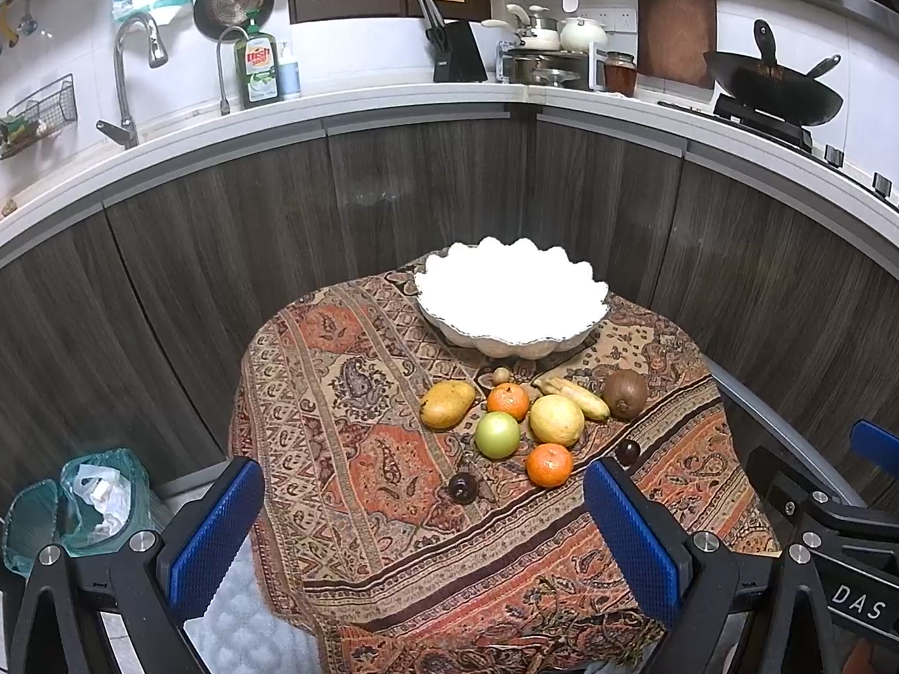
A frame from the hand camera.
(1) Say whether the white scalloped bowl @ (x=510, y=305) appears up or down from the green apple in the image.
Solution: up
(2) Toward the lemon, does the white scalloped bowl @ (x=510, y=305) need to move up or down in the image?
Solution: down
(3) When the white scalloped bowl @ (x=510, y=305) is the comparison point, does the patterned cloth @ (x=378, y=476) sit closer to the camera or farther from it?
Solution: closer
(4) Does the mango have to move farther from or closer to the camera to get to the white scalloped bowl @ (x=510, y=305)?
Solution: farther
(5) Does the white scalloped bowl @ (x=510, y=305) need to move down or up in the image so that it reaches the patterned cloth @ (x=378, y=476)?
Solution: down
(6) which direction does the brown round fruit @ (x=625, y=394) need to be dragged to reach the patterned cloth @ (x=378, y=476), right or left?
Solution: left
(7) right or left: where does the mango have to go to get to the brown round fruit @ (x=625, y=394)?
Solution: right
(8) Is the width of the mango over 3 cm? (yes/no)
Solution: Yes.
